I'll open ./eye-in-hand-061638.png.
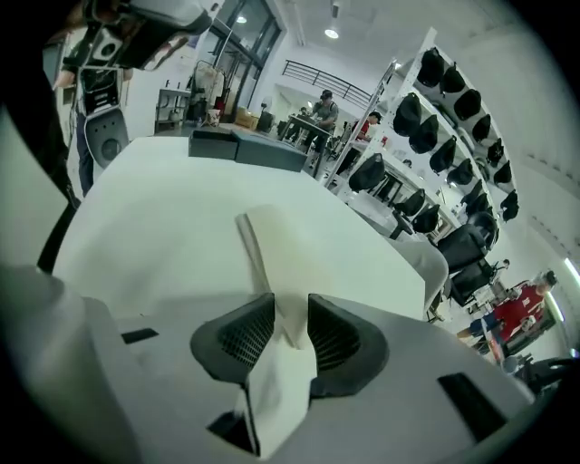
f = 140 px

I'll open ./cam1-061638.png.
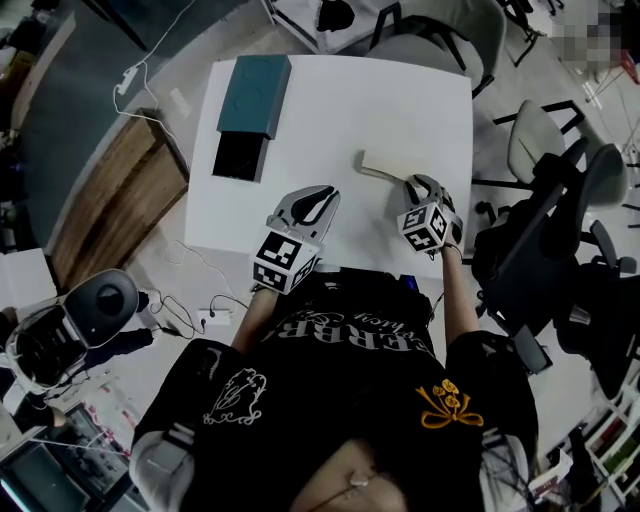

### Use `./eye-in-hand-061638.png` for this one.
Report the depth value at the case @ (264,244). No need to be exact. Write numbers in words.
Seventeen centimetres.

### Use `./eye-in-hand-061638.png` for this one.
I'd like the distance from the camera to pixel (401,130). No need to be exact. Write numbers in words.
Fifty-three centimetres.

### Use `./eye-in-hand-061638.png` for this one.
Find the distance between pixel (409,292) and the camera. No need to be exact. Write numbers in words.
Twenty-three centimetres.

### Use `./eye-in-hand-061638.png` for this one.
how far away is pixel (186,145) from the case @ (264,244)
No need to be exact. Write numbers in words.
Forty-four centimetres.

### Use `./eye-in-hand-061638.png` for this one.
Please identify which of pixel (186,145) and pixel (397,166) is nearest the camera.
Pixel (186,145).

